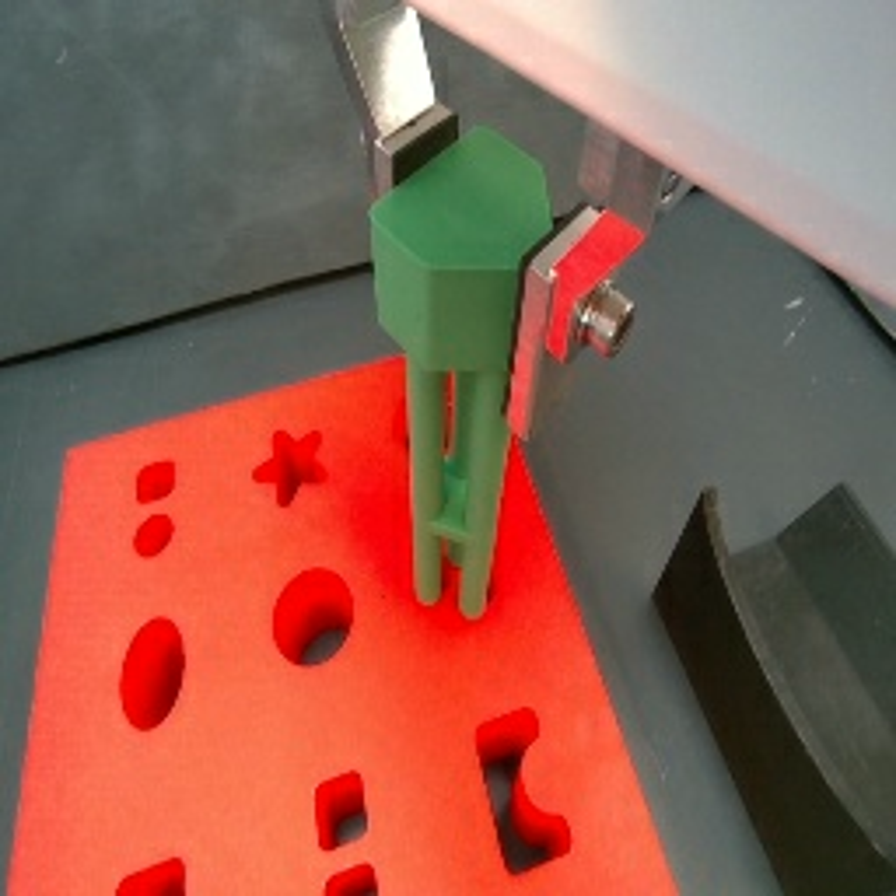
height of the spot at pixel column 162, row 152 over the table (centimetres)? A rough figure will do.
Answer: 7 cm.
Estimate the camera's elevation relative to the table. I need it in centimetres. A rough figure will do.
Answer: 27 cm.
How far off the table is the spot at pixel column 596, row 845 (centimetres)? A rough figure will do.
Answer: 5 cm.
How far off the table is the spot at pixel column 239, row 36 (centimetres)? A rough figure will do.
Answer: 11 cm.
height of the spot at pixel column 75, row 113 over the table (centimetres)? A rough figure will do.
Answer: 9 cm.
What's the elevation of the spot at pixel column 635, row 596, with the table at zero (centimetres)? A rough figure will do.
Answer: 0 cm.
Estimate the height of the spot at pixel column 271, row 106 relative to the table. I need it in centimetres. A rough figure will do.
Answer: 8 cm.
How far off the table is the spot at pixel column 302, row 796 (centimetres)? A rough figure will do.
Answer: 5 cm.
